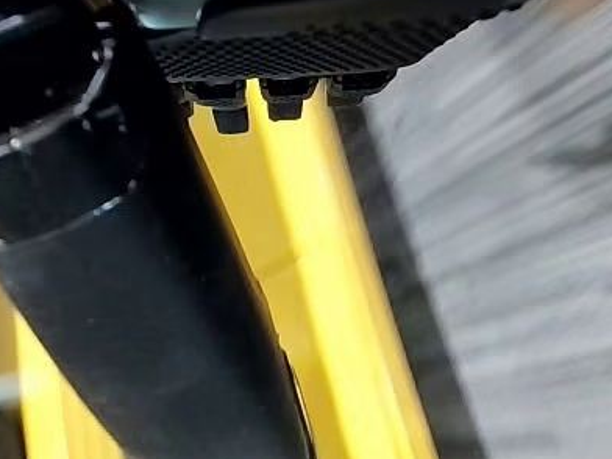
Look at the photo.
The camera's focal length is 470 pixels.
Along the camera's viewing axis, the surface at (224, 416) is 7.6 cm out.
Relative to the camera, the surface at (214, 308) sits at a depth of 6.7 cm.
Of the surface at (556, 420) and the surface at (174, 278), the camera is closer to the surface at (174, 278).
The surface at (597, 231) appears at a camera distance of 65.2 cm.
